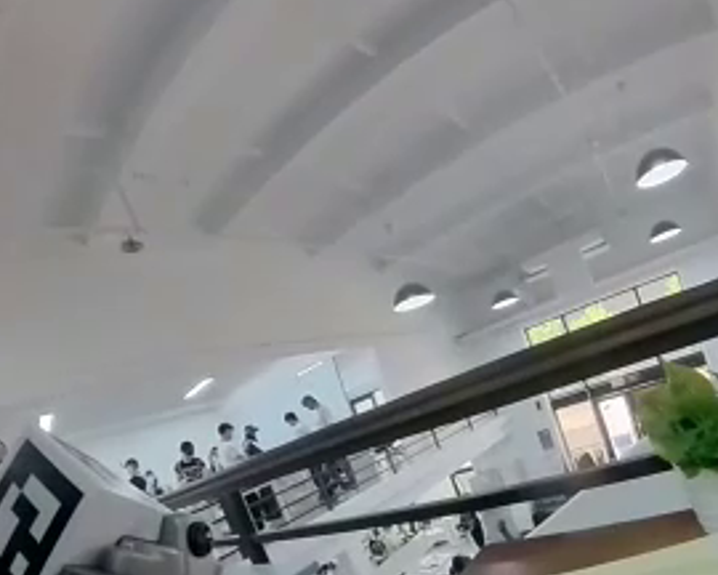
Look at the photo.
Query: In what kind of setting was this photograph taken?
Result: A large indoor hall with an upper level
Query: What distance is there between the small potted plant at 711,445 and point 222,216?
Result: From the small potted plant at 711,445 to point 222,216 it is 4.91 m.
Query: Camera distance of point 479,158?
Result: Along the camera's viewing axis, point 479,158 is 4.46 m out.
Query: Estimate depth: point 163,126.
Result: Seen from the camera, point 163,126 lies at a depth of 3.32 m.
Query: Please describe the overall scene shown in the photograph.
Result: The tilted view shows a large, bright interior with a high white ceiling and hanging dome-shaped lamps. Several people stand along a raised walkway beyond a dark railing, and green foliage appears at the right edge. A white object bearing a black-and-white square pattern is visible in the lower left corner.
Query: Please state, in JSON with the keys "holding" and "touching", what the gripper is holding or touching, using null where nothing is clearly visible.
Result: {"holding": null, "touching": null}
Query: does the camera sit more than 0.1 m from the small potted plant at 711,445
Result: Yes
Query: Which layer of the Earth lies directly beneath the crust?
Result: The mantle
